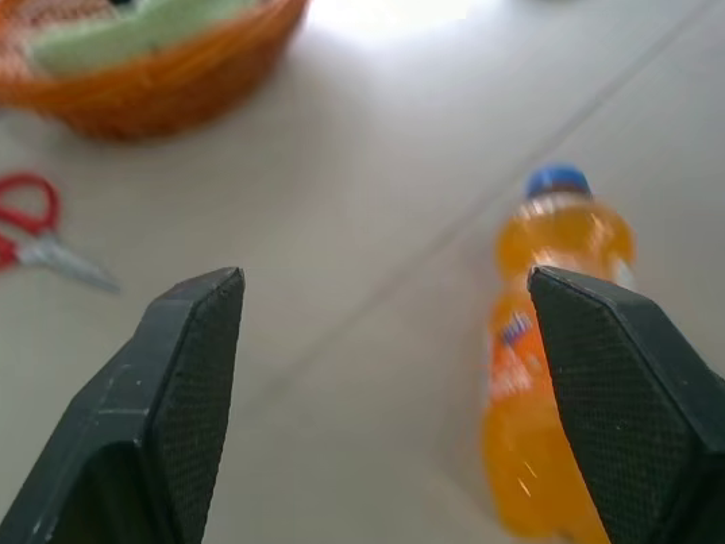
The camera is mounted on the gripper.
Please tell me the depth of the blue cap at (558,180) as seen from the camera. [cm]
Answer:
23.6 cm, roughly.
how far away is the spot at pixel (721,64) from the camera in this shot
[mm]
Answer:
I'd say 339 mm.
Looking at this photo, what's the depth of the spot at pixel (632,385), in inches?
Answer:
Somewhere near 2.8 in.
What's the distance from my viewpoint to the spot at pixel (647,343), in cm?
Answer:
That's 7.1 cm.
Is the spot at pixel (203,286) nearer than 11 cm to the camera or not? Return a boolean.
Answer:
true
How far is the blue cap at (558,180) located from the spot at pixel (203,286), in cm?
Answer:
It comes to 19.3 cm.
